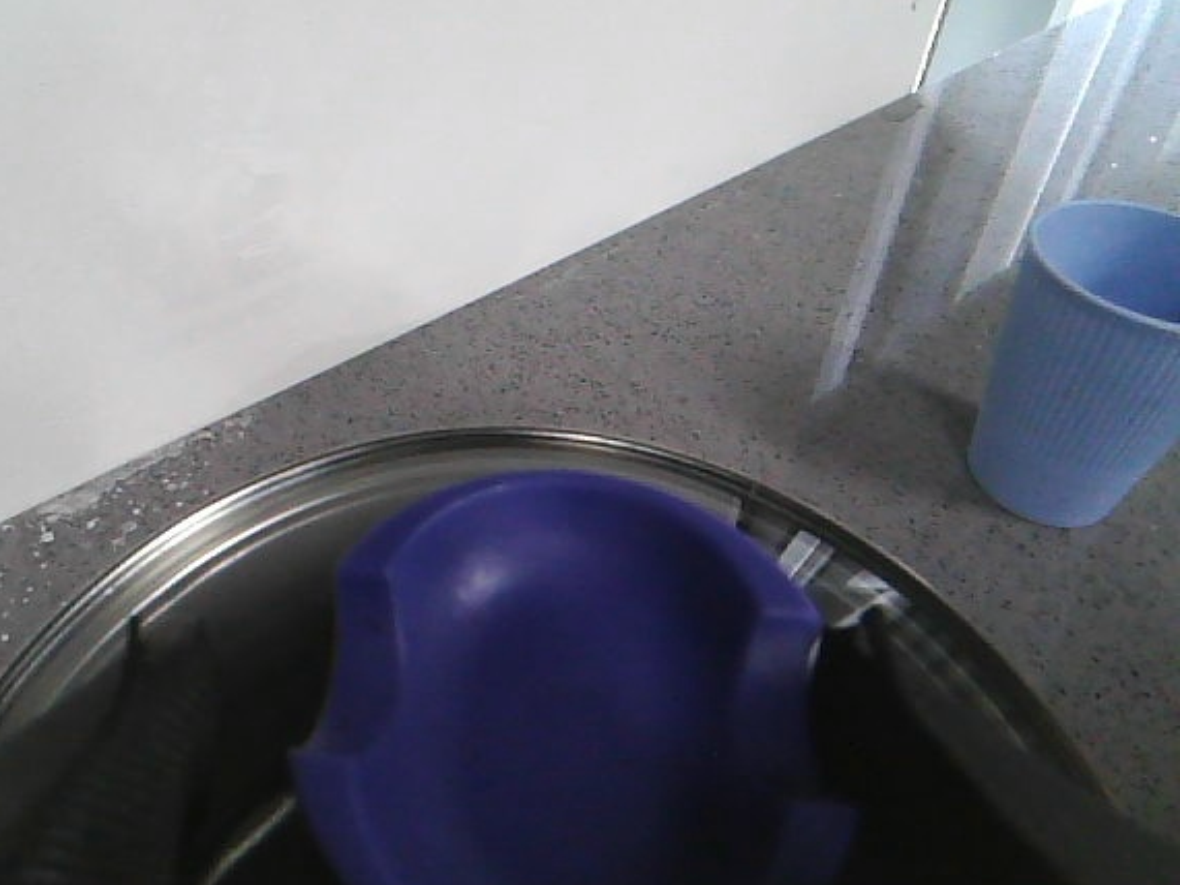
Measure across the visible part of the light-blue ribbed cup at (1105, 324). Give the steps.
Physical span ≈ 12.2 cm
Endpoints: (1052, 523), (1138, 206)
Span in pixels = √((1138 − 1052)² + (523 − 206)²) = 328 px
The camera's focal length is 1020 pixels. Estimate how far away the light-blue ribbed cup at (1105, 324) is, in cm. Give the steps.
Distance from the camera = focal length × physical span ÷ span in pixels = 1020 × 12.2 ÷ 328 = 37.9 cm
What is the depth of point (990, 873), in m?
0.075
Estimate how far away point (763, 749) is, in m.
0.110
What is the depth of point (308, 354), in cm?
41.9
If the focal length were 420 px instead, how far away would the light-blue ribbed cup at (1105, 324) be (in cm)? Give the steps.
Distance from the camera = focal length × physical span ÷ span in pixels = 420 × 12.2 ÷ 328 = 15.6 cm
